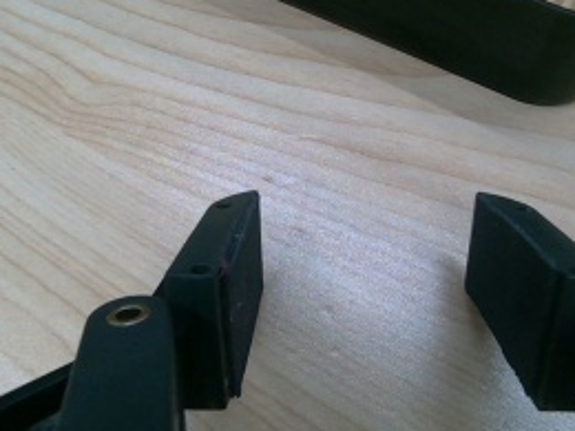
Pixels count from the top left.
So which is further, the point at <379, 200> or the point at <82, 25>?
point at <82, 25>
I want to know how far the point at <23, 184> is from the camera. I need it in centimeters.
12.9
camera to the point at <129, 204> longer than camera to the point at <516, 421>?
yep
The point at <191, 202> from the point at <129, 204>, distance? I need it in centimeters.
1.5
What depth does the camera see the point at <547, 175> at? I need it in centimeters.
11.9
